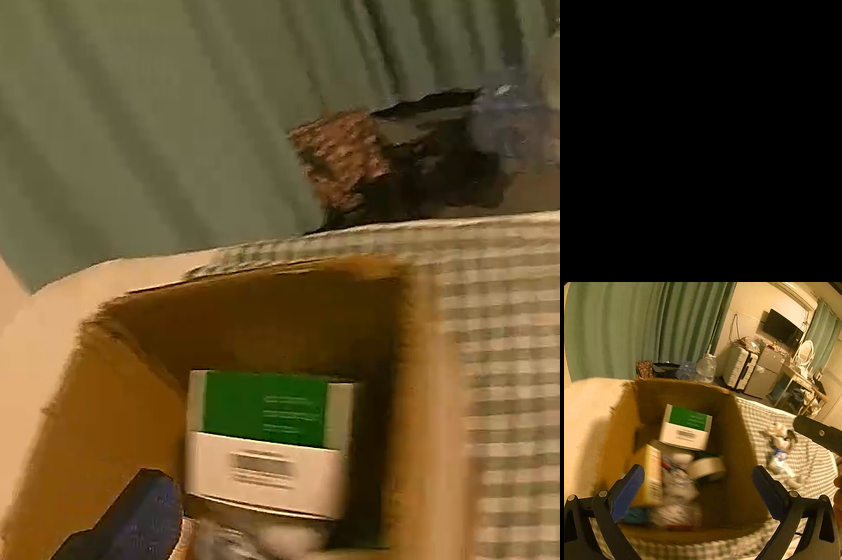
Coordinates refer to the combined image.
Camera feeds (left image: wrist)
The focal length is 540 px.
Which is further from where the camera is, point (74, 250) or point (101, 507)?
point (74, 250)

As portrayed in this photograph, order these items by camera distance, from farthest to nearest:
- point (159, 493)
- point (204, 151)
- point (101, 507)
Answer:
1. point (204, 151)
2. point (101, 507)
3. point (159, 493)

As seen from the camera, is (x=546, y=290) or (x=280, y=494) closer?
(x=280, y=494)

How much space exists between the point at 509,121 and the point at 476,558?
4.468 feet

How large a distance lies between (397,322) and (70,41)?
0.805m

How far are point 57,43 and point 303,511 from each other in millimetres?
829

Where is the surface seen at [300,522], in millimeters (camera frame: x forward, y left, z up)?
(261, -6, -125)

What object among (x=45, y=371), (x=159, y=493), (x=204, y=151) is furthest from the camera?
(x=204, y=151)

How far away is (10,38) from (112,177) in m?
0.306

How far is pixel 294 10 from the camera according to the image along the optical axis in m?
1.562

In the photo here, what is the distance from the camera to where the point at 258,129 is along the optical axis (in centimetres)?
126.9

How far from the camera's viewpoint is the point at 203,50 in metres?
1.106

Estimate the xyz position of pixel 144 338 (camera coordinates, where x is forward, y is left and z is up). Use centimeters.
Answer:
(34.3, 9.0, -3.6)

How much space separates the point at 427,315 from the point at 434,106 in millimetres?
1912

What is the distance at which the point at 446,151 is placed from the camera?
156.0 cm

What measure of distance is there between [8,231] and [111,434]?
55.8 cm

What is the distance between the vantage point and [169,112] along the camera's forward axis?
1.005 metres

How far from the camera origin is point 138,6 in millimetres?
933

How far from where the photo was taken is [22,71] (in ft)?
2.423

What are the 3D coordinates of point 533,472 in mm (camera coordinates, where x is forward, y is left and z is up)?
(283, -149, -116)

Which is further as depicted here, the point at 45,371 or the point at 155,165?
the point at 155,165

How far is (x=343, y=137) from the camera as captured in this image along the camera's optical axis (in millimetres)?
1609

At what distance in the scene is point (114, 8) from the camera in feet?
2.883
